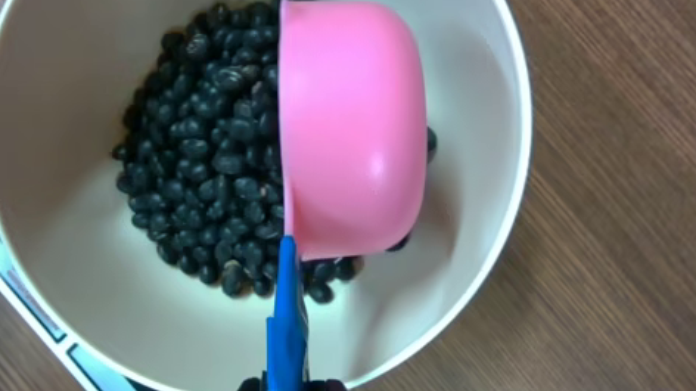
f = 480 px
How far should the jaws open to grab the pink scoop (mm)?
Around 38 mm
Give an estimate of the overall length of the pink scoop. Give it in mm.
Around 70 mm
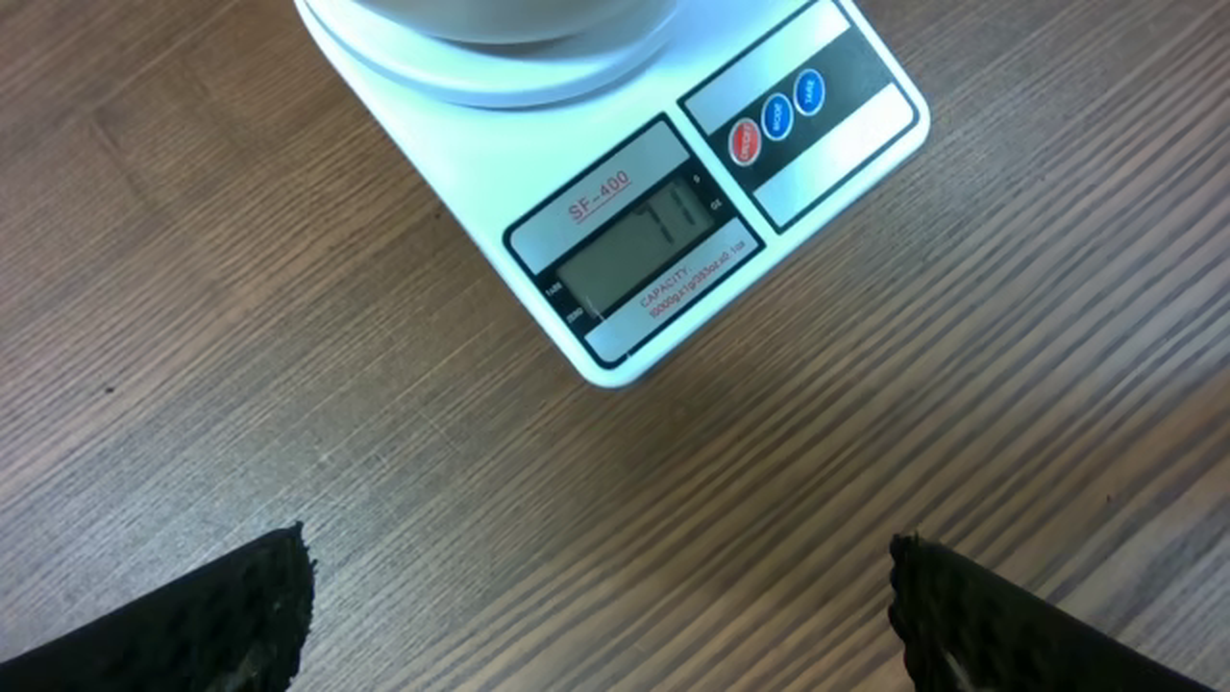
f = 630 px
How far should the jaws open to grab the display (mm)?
Around 21 mm
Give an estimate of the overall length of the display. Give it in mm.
Around 51 mm
